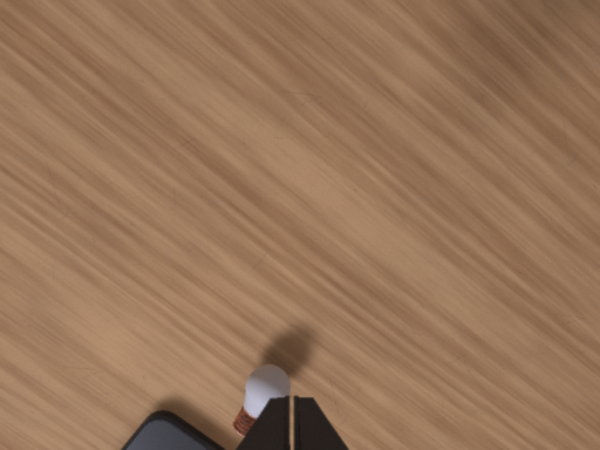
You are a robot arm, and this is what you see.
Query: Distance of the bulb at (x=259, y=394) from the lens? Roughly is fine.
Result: 9 inches
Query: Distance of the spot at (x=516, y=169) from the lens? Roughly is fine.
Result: 10 inches
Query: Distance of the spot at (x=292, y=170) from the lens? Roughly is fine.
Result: 10 inches
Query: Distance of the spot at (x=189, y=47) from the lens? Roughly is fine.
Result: 9 inches
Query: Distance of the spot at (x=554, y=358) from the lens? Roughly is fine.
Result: 10 inches
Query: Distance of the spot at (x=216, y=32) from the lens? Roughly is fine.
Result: 9 inches
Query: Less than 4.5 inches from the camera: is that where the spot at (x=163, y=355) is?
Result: no
